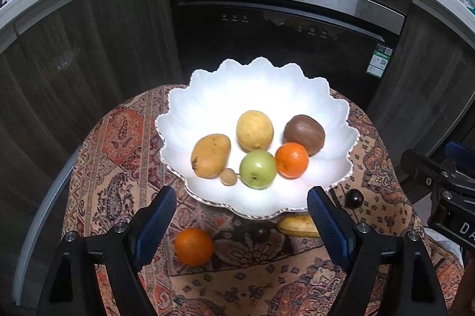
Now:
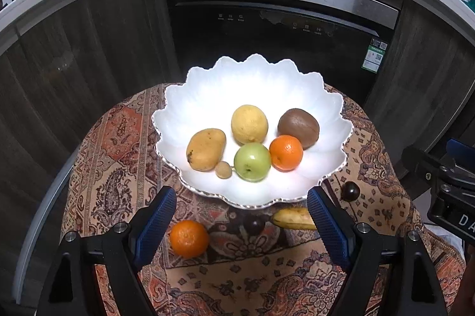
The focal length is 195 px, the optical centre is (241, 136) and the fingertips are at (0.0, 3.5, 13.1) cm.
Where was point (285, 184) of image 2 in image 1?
[290, 192]
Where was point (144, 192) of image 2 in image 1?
[147, 198]
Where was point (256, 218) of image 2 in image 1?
[261, 226]
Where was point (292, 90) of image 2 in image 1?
[297, 95]
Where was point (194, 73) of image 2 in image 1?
[198, 76]
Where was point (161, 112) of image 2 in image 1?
[165, 116]
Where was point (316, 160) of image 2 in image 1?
[321, 168]
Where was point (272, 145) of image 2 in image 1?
[278, 153]
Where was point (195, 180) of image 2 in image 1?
[200, 187]
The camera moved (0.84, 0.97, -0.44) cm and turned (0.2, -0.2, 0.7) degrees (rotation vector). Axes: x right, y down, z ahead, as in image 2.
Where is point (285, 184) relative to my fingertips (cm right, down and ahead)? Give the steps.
In image 1: (290, 192)
Lens distortion: small
Without the rotation = (290, 192) rotated by (-0.2, 0.2, -0.7) degrees = (291, 192)
Shift in y = 192 − 184 = 8 px, too small to triangulate
Depth ≈ 25.2 cm
Right of the camera ≈ 5.9 cm
Down from the camera ≈ 6.4 cm
Offset = (right, down, depth) − fingertips = (5.9, 6.4, 25.2) − (0.0, 3.5, 13.1) = (5.9, 2.9, 12.1) cm
Would the fingertips close on that exact spot? no
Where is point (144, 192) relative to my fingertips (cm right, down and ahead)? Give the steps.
In image 1: (147, 198)
Lens distortion: too large to triangulate
Depth ≈ 25.1 cm
Right of the camera ≈ -14.2 cm
Down from the camera ≈ 8.1 cm
Offset = (right, down, depth) − fingertips = (-14.2, 8.1, 25.1) − (0.0, 3.5, 13.1) = (-14.2, 4.6, 12.0) cm
Would the fingertips close on that exact spot? no
